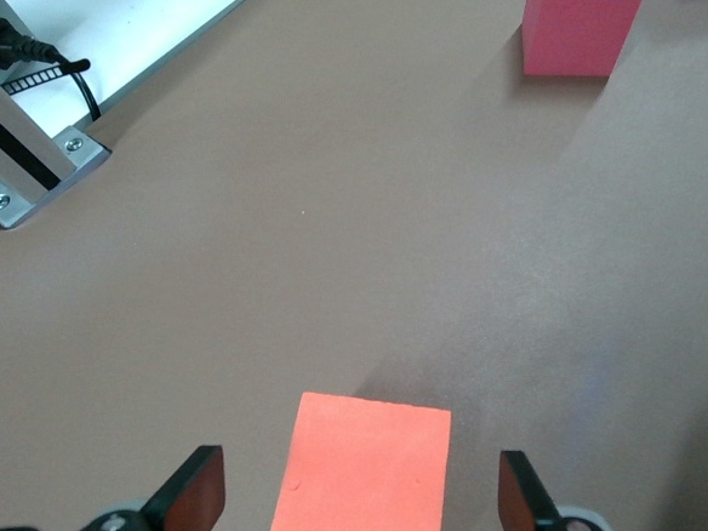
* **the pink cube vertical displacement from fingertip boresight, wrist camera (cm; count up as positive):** +21.9
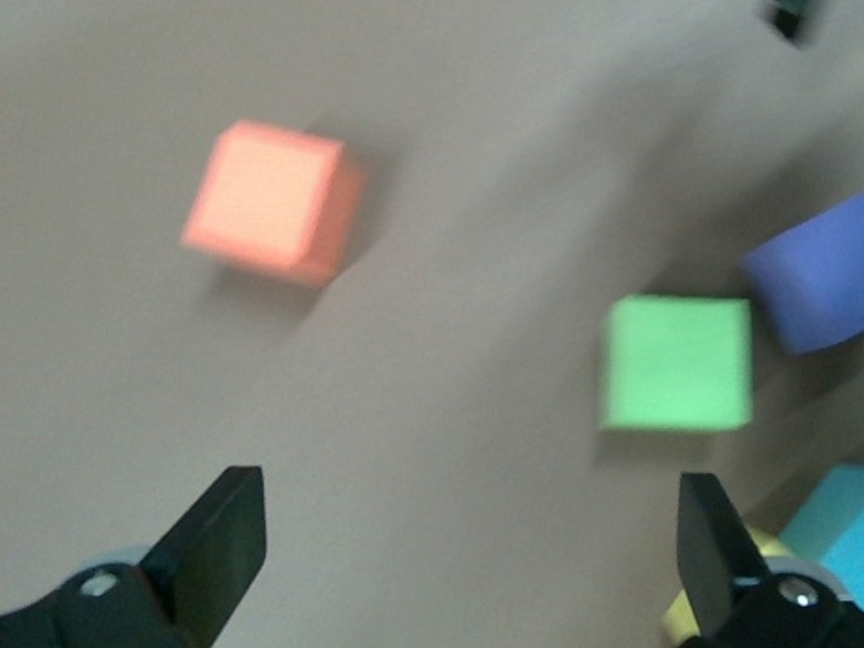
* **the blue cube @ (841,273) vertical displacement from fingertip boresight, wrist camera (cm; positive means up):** +3.0
